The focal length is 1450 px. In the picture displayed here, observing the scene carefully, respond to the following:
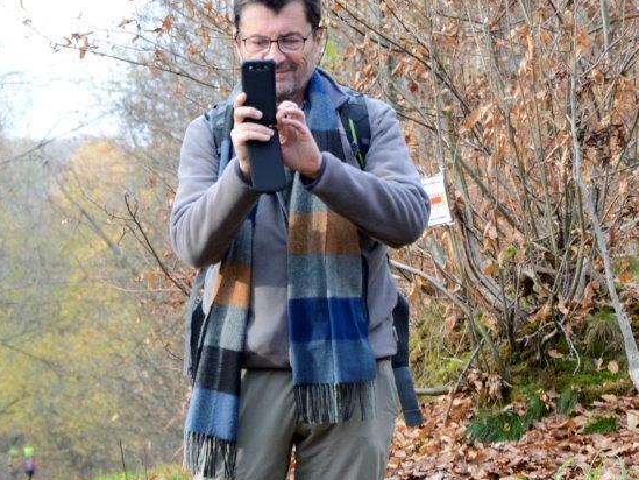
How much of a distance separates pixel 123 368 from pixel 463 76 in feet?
70.8

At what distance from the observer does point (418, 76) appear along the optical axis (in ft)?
34.9

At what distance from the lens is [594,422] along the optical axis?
10366mm

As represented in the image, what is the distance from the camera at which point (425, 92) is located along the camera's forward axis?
429 inches

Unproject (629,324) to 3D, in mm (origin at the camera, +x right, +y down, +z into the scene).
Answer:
(2198, 601, 10341)

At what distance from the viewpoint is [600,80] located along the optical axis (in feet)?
32.7

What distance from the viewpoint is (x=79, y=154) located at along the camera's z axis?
138ft

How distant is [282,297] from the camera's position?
3.70 metres

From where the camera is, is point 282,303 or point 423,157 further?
point 423,157

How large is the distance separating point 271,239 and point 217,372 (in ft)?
1.21

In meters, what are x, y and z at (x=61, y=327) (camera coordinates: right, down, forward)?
(-7.21, 2.45, 40.14)

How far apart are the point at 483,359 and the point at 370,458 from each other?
7496 millimetres

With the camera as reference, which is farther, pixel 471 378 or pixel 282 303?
pixel 471 378

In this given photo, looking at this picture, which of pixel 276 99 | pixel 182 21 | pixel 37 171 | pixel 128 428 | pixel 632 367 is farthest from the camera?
pixel 37 171

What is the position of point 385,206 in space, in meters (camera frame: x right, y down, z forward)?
(0.16, -0.08, 3.60)

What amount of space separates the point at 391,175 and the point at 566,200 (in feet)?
23.1

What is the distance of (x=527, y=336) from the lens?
11107 millimetres

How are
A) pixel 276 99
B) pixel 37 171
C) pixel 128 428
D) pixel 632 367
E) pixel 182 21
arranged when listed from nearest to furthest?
pixel 276 99, pixel 632 367, pixel 182 21, pixel 128 428, pixel 37 171

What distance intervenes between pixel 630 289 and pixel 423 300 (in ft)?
5.53

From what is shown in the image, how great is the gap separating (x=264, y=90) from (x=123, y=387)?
89.2 ft

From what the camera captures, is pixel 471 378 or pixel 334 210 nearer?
pixel 334 210

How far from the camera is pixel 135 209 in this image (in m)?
11.1

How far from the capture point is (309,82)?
12.7ft
